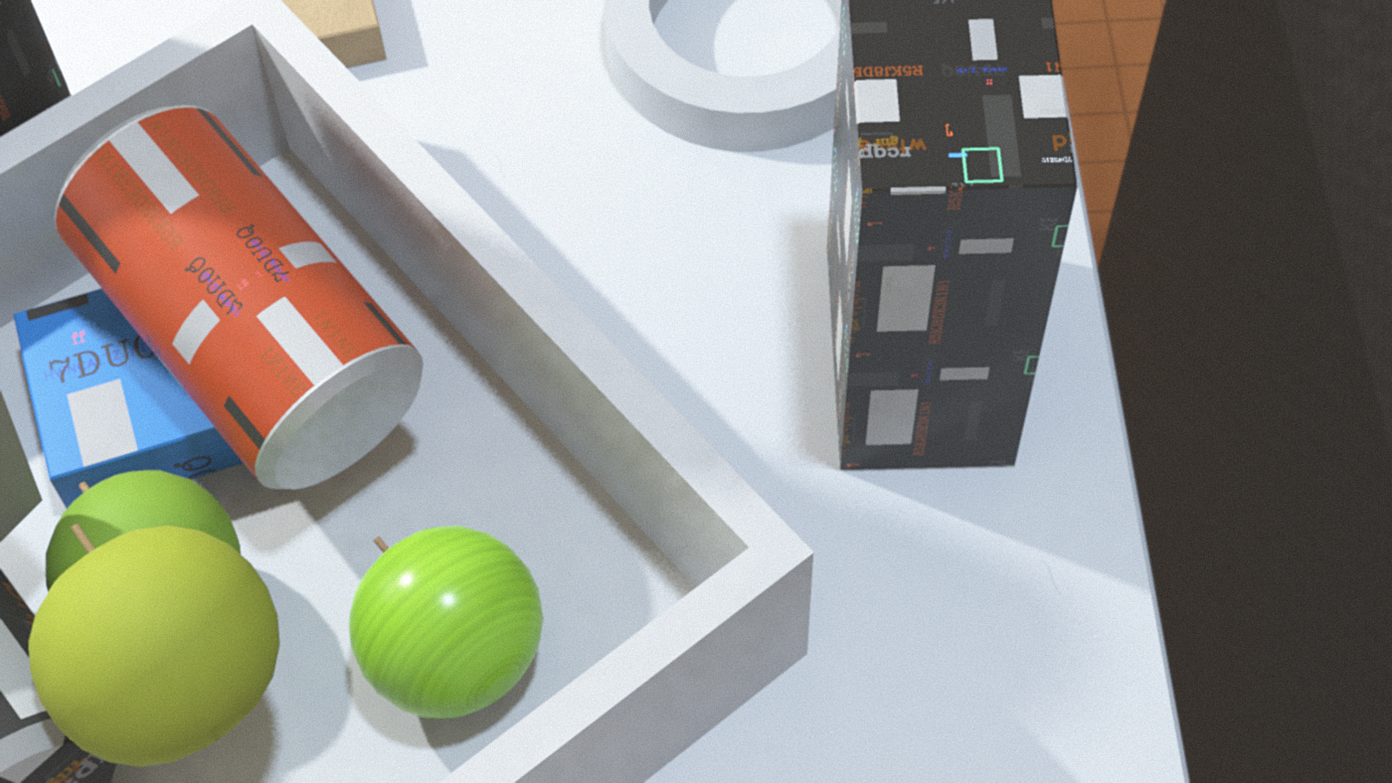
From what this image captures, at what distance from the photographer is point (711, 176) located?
2.648 ft

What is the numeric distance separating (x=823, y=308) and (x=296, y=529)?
20.5 centimetres

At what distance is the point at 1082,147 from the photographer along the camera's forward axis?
165.9 cm

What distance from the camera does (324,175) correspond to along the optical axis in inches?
31.30

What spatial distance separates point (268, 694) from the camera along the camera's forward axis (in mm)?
697

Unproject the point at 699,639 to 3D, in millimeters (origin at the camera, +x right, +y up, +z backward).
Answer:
(1, -73, -626)

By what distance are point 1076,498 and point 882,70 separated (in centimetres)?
18.8

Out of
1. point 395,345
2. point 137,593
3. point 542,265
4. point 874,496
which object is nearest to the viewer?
point 137,593

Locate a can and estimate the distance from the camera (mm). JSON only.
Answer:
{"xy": [238, 296], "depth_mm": 667}

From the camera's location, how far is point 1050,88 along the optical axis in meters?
0.617

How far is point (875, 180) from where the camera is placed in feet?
1.973

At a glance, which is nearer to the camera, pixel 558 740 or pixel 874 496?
pixel 558 740

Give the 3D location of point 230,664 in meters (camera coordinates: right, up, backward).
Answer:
(-0.131, -0.077, -0.598)

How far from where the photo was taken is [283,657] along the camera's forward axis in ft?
2.310

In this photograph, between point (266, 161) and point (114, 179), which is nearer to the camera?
point (114, 179)

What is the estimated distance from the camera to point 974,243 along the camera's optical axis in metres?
0.623

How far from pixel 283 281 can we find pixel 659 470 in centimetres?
13.3

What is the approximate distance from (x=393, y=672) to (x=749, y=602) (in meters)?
0.113
